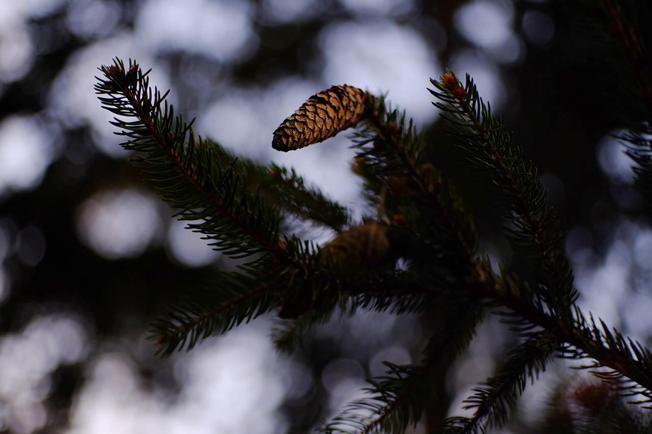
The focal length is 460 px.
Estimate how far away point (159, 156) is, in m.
0.214
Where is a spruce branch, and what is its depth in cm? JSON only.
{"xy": [509, 186], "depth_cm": 24.6}
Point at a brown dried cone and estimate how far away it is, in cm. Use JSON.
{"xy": [346, 254], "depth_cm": 27.4}
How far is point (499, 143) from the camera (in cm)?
23.9
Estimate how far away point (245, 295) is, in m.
0.255
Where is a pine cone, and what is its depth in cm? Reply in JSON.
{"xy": [321, 118], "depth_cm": 22.5}
